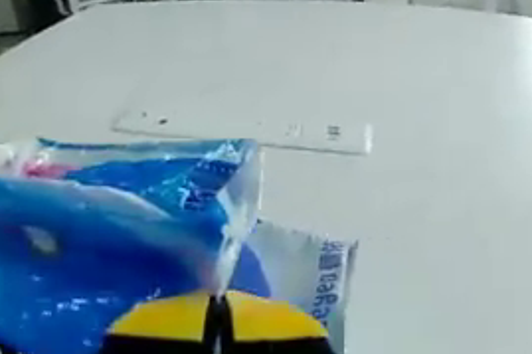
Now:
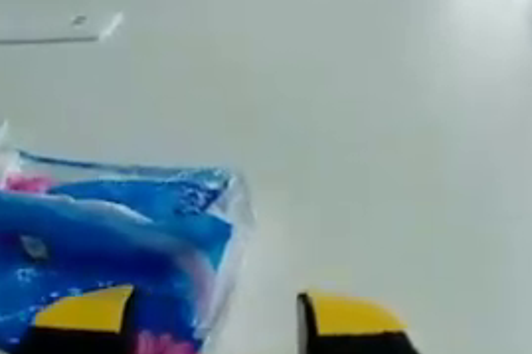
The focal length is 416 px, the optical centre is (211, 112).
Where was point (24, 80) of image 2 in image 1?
[321, 193]
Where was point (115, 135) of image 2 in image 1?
[434, 249]
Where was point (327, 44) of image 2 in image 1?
out of view
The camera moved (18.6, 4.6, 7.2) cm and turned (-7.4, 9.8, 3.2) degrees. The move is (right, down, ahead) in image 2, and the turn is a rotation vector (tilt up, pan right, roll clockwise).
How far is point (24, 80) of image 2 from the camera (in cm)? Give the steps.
Same point in image 1: (321, 193)
Lens distortion: too large to triangulate
Estimated depth ~ 30.4 cm
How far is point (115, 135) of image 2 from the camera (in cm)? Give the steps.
Same point in image 1: (434, 249)
Lens distortion: too large to triangulate
Estimated depth ~ 24.4 cm
